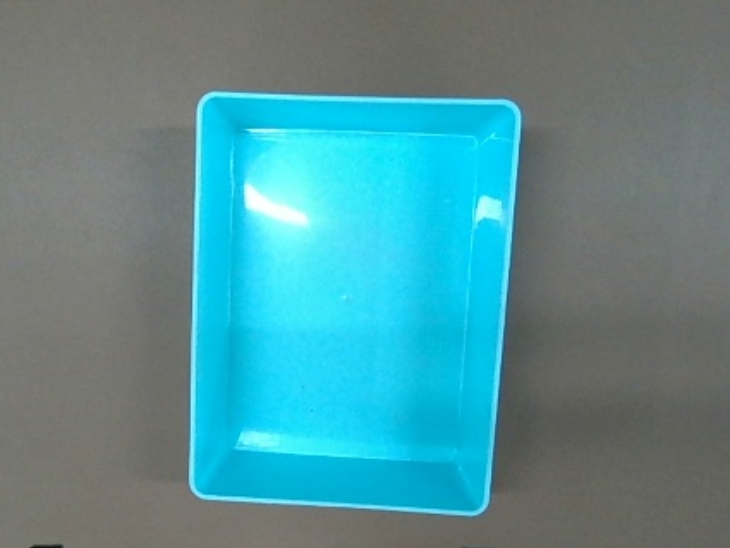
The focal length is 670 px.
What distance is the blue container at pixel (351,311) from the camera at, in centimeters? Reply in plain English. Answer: The blue container at pixel (351,311) sits 61.4 centimeters from the camera.
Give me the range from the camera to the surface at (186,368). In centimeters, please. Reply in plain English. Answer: The range from the camera to the surface at (186,368) is 61.2 centimeters.
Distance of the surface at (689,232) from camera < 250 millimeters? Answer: No.
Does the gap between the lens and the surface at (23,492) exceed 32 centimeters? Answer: Yes.
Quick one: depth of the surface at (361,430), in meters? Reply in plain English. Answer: Seen from the camera, the surface at (361,430) lies at a depth of 0.620 meters.
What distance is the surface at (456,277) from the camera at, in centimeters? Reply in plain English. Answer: Along the camera's viewing axis, the surface at (456,277) is 61.6 centimeters out.
